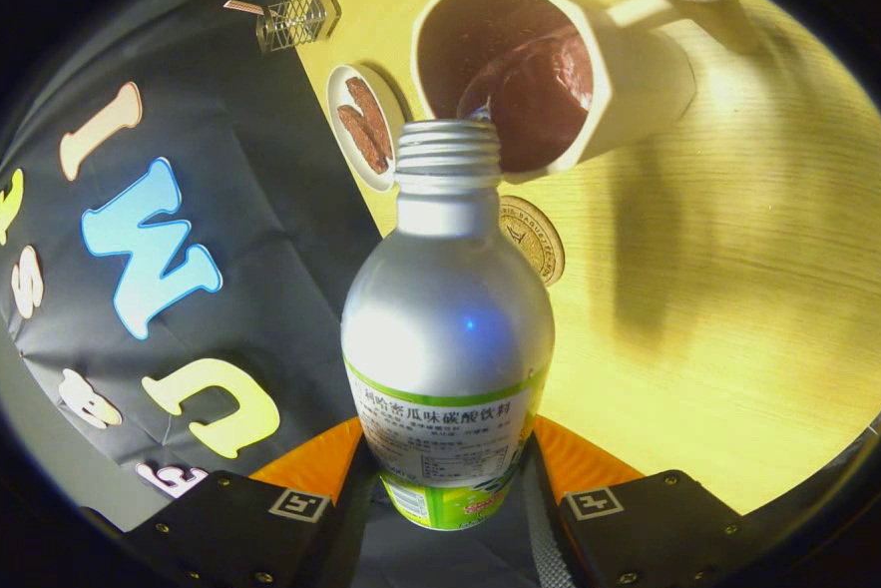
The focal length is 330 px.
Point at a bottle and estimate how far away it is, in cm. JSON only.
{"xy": [448, 335], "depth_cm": 7.4}
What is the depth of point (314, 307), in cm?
65.8
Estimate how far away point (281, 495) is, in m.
0.066
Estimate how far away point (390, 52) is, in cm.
27.1
